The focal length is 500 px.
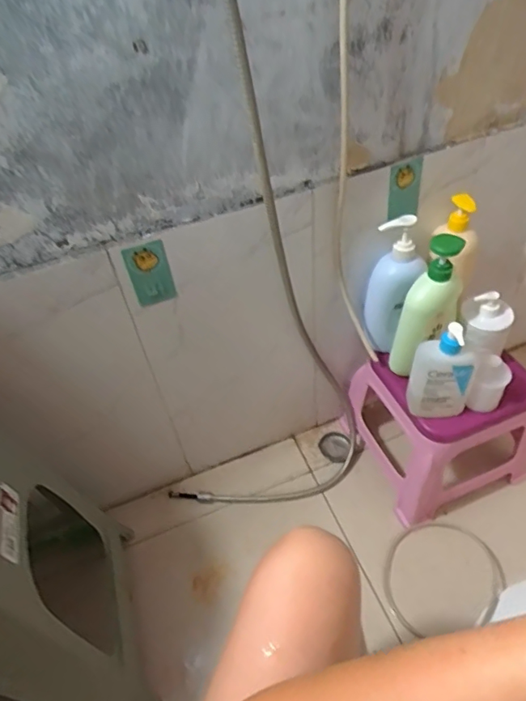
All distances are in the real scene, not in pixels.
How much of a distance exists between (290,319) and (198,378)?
7.87 inches

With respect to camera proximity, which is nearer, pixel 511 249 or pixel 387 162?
pixel 387 162

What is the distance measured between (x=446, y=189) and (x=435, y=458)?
0.462 meters

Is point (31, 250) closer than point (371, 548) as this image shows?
Yes

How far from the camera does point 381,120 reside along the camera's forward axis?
0.725 m

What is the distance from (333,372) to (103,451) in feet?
1.570

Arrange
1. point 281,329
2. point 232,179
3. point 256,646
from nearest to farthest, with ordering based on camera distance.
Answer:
point 256,646
point 232,179
point 281,329

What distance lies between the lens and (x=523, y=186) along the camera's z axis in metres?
0.906

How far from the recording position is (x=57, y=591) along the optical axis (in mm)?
940

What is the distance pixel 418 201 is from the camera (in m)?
0.826

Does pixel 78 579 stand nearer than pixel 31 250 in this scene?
No

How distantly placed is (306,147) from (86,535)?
85.0cm

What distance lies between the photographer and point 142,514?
1.061 meters

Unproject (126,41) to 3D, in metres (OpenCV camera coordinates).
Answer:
(-0.143, -0.324, 0.530)

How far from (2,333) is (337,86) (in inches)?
22.23

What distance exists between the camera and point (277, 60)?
60.3 centimetres

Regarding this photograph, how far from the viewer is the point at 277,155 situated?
0.699 meters

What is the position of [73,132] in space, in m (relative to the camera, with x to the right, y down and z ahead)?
(-0.219, -0.251, 0.582)

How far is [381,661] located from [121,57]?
0.598m

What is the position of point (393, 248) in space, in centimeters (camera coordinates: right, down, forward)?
(22.0, -17.2, 84.8)

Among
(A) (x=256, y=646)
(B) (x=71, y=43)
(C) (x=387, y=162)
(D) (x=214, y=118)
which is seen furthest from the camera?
(C) (x=387, y=162)

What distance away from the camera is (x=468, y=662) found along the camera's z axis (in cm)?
28.5

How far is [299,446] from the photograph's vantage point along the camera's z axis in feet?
3.807
